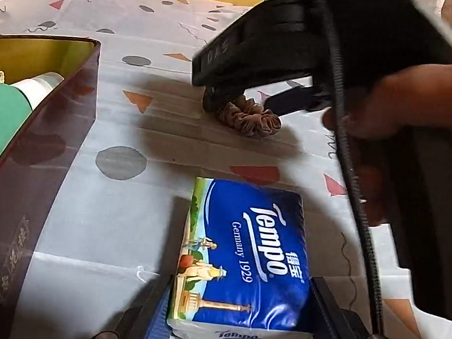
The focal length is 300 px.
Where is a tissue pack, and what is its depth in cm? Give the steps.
Pixel: (244, 257)
Opposite edges: (180, 257), (309, 272)
Size in the image = √((309 − 180)² + (272 − 257)²) = 130 px
True size ≈ 5.0 cm
Depth = focal length × true size ÷ size in the image = 300 × 5.0 ÷ 130 = 11.5 cm
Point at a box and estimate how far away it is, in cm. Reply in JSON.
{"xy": [19, 174], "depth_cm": 8.1}
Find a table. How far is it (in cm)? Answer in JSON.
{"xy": [131, 115], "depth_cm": 20.2}
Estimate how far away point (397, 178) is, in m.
0.10
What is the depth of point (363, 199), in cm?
12.2
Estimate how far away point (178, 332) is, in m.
0.10
